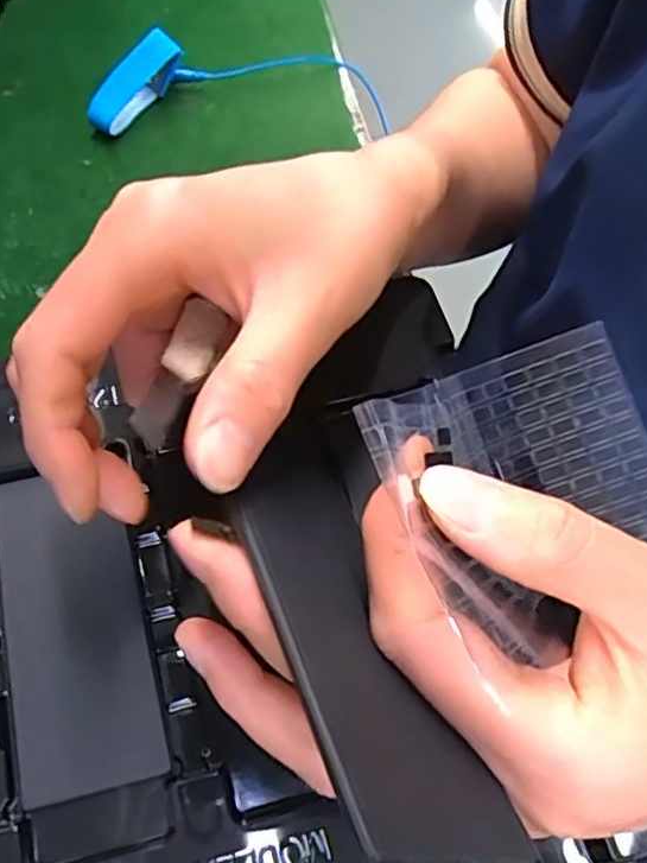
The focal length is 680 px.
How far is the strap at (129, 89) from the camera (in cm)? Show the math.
Edge pixels: (176, 42), (93, 128)
Actual size ≈ 7.5 cm
Size in pixels = √((176 − 93)² + (128 − 42)²) = 120 px
Distance from the camera = focal length × actual size ÷ size in pixels = 680 × 7.5 ÷ 120 = 42.5 cm
